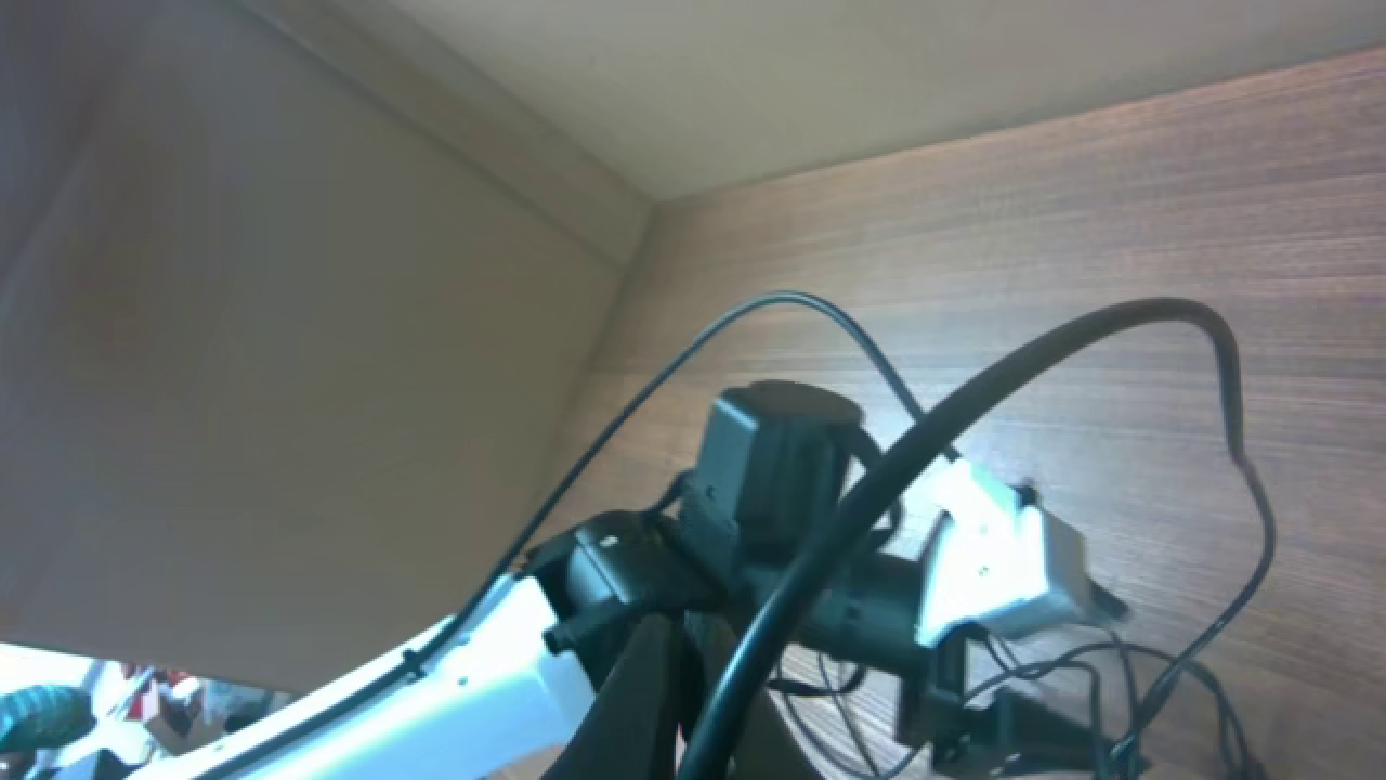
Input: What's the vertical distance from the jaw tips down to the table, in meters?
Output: Around 0.424 meters
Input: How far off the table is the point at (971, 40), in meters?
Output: Around 0.100 meters
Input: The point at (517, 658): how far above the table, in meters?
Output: Around 0.337 meters
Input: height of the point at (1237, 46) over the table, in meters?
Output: Around 0.020 meters
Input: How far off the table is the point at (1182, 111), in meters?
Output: Around 0.000 meters
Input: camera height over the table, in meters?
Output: Around 0.493 meters
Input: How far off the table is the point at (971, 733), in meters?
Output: Around 0.182 meters
